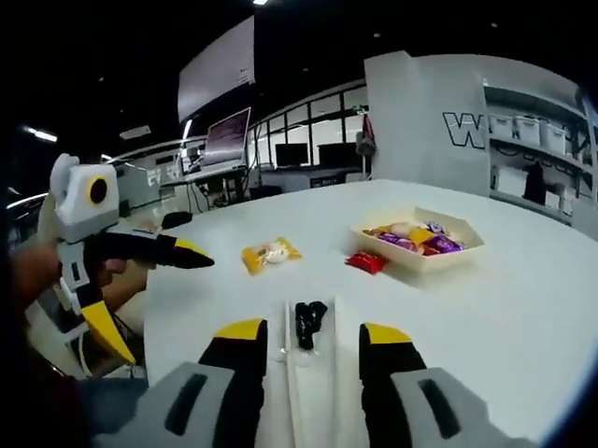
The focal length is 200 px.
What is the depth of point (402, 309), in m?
0.160
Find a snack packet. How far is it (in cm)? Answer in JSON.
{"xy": [270, 254], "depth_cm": 25.0}
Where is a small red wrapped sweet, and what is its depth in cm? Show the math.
Position in the image: (364, 260)
Edge pixels: (352, 255), (383, 267)
Apparent span = √((383 - 352)² + (267 - 255)²) = 33 px
Actual span ≈ 4.1 cm
Depth = focal length × actual span / apparent span = 200 × 4.1 / 33 = 24.8 cm
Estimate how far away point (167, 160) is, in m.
4.437
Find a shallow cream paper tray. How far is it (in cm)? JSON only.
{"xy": [467, 250], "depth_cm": 17.8}
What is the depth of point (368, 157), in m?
2.583
